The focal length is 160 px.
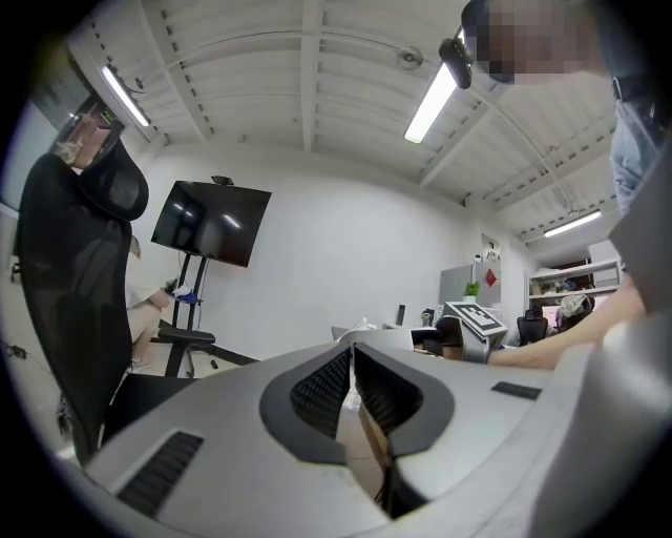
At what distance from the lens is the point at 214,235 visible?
108.2 cm

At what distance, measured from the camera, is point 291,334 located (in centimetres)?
139.1

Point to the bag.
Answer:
(362,325)

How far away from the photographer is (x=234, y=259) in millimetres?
1099

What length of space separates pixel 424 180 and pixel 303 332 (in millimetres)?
2347

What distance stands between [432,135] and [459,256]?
156.9cm

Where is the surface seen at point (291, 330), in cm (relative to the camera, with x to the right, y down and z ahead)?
(-50.6, 63.0, 139.8)

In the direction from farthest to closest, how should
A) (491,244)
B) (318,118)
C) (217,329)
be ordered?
(491,244), (318,118), (217,329)

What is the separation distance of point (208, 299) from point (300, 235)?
1.17 metres

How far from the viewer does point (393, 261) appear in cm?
169.7

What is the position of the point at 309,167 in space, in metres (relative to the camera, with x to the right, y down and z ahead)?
(-0.436, -1.189, 1.750)

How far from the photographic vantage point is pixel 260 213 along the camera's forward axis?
119.8 centimetres

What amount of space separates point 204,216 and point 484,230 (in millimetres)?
3343

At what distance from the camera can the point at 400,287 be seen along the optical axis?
1657 mm

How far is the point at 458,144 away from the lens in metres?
1.21

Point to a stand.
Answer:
(182,284)

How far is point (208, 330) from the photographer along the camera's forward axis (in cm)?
123.6

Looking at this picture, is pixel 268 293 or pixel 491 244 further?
pixel 491 244

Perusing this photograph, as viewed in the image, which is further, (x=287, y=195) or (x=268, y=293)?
(x=287, y=195)
